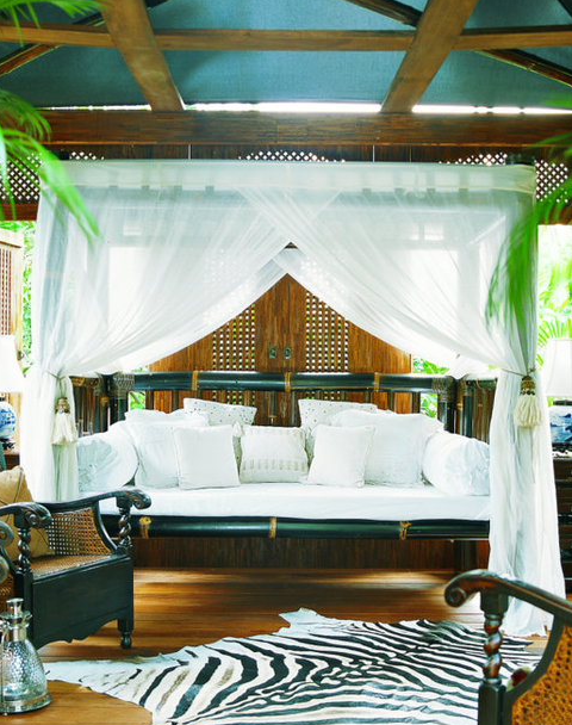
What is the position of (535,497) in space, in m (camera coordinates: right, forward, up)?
(1.25, 4.36, -0.68)

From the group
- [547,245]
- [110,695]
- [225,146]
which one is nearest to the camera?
[110,695]

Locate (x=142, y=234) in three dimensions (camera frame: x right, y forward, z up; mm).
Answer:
(-733, 4453, 654)

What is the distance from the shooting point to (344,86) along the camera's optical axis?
15.9ft

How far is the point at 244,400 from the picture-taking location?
5778 millimetres

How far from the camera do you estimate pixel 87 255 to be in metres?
4.45

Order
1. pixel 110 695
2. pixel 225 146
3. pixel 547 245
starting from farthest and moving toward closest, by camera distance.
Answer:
pixel 547 245 → pixel 225 146 → pixel 110 695

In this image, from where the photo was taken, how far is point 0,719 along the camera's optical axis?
314 cm

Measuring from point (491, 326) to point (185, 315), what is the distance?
5.19ft

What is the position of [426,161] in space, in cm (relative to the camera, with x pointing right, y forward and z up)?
(78, 485, 112)

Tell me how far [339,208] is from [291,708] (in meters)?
2.44

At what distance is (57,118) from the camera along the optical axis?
4671mm

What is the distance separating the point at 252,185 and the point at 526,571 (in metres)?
2.37

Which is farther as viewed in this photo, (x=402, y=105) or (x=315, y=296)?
(x=315, y=296)

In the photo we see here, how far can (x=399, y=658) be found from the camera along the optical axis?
379 centimetres

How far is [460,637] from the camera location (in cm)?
414

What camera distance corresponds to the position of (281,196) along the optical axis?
176 inches

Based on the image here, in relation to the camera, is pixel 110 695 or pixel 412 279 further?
pixel 412 279

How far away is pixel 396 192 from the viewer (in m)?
4.50

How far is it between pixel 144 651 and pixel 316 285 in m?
2.37

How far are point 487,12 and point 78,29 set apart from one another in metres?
2.16

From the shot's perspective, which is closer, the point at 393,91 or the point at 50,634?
the point at 50,634

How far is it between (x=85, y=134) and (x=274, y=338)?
6.18 ft
